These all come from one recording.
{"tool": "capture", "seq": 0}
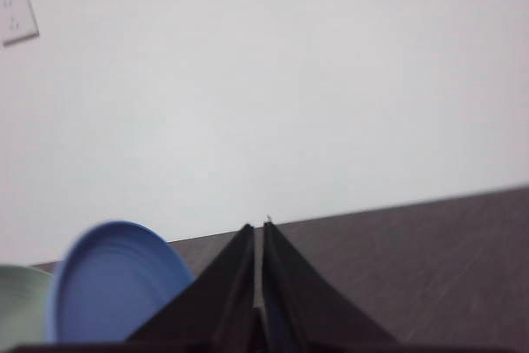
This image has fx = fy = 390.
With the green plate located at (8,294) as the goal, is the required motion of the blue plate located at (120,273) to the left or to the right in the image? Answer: left
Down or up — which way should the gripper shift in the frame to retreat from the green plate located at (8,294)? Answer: up
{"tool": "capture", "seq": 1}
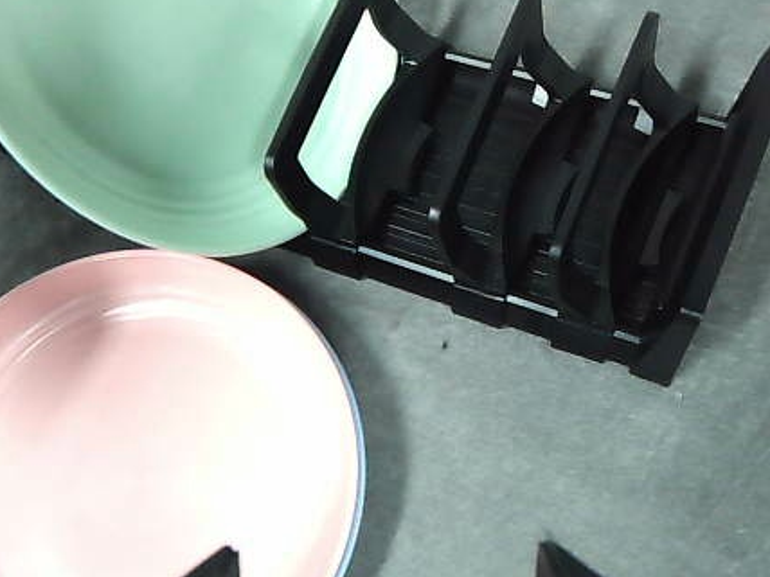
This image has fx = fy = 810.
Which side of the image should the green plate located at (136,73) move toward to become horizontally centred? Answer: right
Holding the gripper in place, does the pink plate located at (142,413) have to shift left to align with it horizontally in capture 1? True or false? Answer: false
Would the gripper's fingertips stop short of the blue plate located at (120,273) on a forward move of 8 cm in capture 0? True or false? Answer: true
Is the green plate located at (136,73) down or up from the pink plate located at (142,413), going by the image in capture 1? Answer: up
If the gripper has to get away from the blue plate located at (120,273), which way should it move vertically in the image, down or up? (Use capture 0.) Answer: up
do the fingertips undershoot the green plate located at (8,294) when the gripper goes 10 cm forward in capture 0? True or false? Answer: true
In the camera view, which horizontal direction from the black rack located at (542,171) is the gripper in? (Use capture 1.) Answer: left
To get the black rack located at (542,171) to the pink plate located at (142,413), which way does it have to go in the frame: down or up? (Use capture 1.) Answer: down
